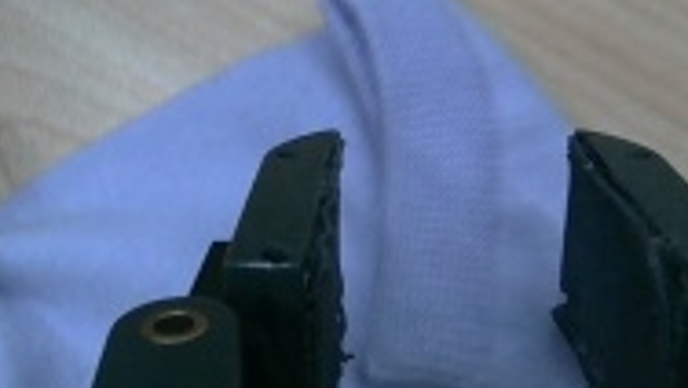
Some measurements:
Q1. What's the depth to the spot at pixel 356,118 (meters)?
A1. Around 0.123 m

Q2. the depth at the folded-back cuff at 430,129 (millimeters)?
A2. Around 110 mm

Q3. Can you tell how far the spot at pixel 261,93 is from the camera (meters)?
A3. Around 0.129 m

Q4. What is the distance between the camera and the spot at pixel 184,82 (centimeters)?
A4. Around 14.4 cm

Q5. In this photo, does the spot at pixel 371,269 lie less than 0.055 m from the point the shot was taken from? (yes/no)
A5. No

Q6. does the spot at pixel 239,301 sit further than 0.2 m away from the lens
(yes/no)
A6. No

